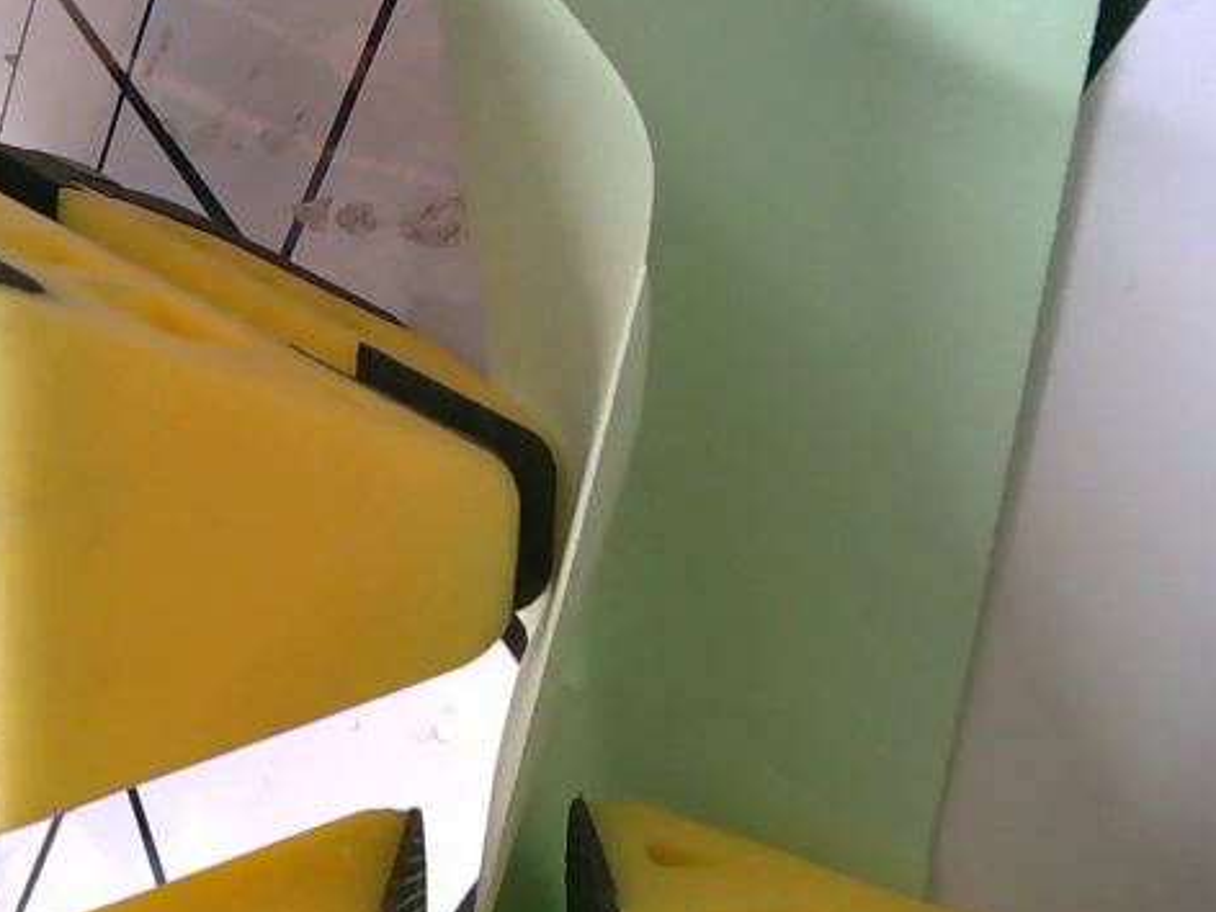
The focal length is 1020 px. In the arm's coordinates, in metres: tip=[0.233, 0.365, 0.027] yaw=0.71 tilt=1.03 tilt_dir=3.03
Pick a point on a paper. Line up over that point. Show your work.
Paper: pixel (843, 34)
Going straight down, the gripper lands at: (541, 852)
Error right in the picture ≈ 0.034 m
Error up in the picture ≈ 0.073 m
Picture right, in the arm's axes = (cos(yaw), sin(yaw)) = (cos(0.71), sin(0.71)) = (0.758, 0.652)
Picture up, in the arm's axes = (-sin(yaw), cos(yaw)) = (-0.652, 0.758)
Move = error right * picture right + error up * picture up = 0.034 * (0.758, 0.652) + 0.073 * (-0.652, 0.758) = (-0.022, 0.078) m
Goal = tip + move = (0.233, 0.365) + (-0.022, 0.078) = (0.211, 0.443) m
Length of the move = sqrt((-0.022)^2 + 0.078^2) = 0.081 m
Already lined up (within 0.02 m)? 0.081 >= 0.02, so no
